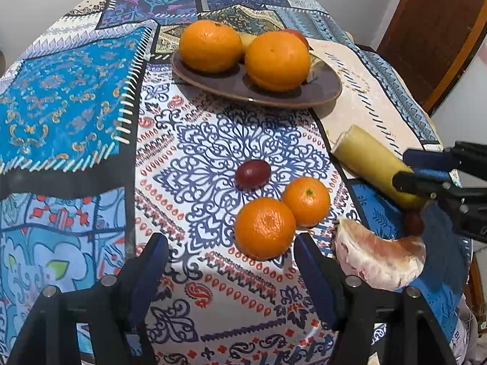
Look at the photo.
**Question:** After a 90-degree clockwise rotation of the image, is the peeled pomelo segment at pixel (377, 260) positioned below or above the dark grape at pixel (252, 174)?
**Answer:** Below

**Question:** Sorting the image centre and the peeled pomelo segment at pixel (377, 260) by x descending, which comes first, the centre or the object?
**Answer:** The object

